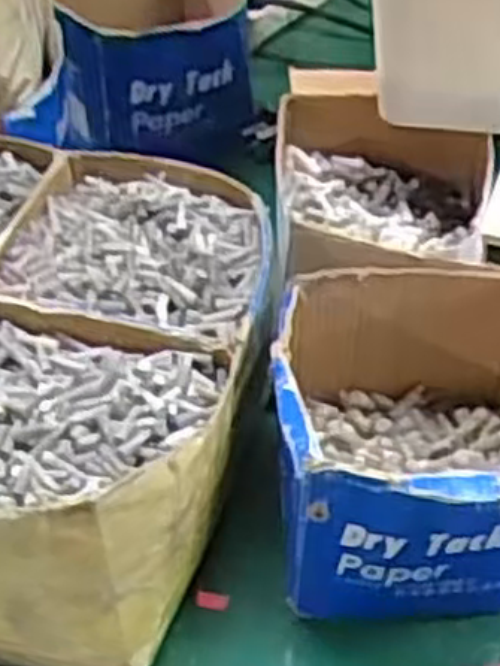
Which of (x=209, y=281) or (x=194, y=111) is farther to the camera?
(x=194, y=111)

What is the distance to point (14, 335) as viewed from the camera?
55.7cm

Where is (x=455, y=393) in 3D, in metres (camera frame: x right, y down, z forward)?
(0.118, 0.035, 0.631)

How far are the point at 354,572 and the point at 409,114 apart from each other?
0.989ft

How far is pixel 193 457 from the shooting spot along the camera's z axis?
19.20 inches

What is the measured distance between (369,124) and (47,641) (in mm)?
380

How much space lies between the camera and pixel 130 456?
491mm

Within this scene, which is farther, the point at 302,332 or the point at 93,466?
the point at 302,332

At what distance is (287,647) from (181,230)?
0.764 ft

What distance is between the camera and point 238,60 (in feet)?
2.741

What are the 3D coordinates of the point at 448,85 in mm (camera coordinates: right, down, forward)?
(117, -142, 671)

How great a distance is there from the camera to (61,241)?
60.4 cm

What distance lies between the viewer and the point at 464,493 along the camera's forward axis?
0.484 meters

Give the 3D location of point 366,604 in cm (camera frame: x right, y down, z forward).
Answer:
(5.9, 13.8, 54.9)

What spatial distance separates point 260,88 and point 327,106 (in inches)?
12.24

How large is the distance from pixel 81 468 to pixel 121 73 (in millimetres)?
394

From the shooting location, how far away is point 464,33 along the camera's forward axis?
64.3 cm

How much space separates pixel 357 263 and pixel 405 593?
7.08 inches

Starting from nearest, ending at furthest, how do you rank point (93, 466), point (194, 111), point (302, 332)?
point (93, 466)
point (302, 332)
point (194, 111)

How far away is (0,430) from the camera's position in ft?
1.654

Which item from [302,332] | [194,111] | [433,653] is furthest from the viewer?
[194,111]

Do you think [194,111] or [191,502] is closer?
[191,502]

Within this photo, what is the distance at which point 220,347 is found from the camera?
535 mm
